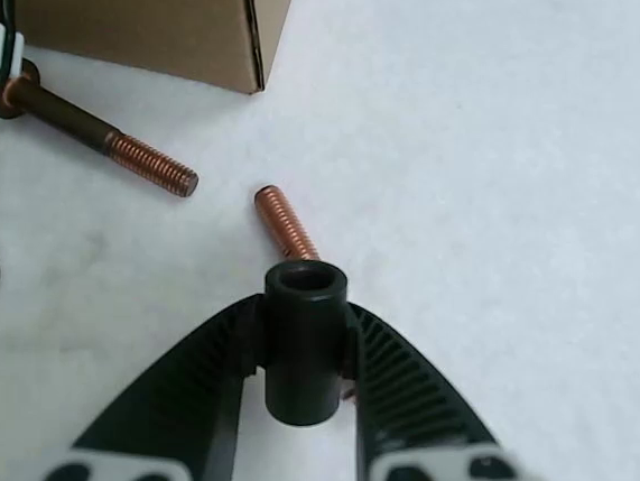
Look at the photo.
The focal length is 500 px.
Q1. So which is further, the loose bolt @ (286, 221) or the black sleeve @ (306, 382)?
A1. loose bolt

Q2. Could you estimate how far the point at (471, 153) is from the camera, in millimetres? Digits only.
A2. 170

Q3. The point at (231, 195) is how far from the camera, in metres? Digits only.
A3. 0.165

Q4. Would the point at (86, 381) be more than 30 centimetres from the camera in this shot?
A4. no

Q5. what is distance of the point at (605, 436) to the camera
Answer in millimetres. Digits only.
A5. 149

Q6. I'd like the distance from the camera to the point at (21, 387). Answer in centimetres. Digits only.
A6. 14.9

